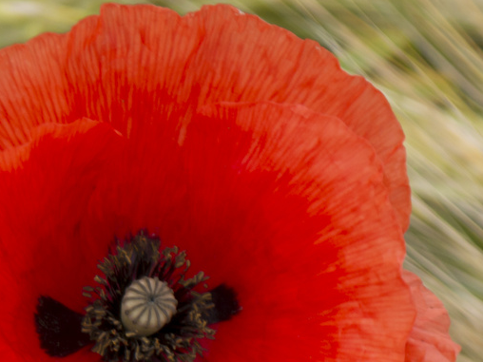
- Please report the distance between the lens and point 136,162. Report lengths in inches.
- 8.6in
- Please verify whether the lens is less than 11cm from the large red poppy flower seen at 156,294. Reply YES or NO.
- NO
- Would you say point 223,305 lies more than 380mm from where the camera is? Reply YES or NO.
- NO
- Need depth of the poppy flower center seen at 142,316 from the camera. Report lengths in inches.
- 8.4in
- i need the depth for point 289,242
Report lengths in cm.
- 21.2cm
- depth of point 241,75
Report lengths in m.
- 0.206m
